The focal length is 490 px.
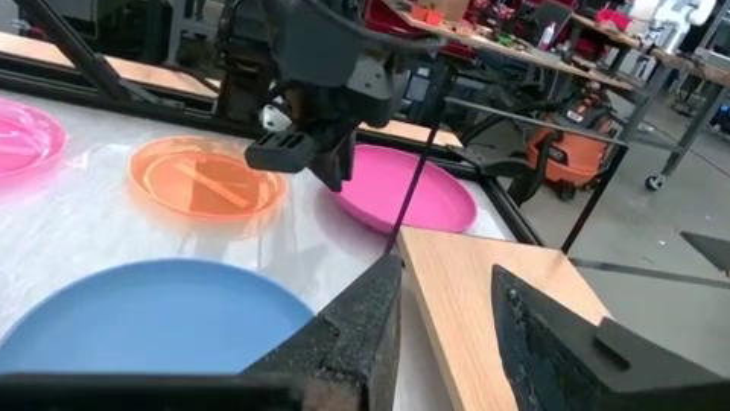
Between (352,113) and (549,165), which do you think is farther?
(549,165)

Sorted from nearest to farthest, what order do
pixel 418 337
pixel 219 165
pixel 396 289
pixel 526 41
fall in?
1. pixel 396 289
2. pixel 418 337
3. pixel 219 165
4. pixel 526 41

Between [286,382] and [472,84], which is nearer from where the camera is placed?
[286,382]

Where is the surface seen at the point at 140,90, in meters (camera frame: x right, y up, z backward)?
(-0.262, 0.135, -0.586)

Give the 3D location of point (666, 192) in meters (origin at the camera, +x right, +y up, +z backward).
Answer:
(2.206, 0.094, -3.454)

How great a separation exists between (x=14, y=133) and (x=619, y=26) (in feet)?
12.330

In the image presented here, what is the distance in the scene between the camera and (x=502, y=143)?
10.003 feet

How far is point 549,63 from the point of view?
9.272 feet

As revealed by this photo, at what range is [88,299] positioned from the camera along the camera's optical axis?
326 mm

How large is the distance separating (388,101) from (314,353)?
0.370 meters

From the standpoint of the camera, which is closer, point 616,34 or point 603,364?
point 603,364

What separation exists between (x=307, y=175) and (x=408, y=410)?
311mm

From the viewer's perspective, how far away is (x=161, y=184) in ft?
1.588

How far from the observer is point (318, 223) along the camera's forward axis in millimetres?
516

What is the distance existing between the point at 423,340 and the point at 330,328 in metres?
0.363

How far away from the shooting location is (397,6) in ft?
9.495

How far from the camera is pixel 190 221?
45.9 centimetres

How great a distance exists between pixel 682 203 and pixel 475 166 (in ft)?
11.045

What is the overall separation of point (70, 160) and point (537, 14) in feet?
10.828

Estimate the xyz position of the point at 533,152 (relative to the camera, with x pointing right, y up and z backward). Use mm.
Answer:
(991, 310, -2833)

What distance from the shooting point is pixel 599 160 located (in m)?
2.890

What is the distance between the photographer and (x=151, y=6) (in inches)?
99.01

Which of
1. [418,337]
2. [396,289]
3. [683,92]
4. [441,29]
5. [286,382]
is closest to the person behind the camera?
[286,382]
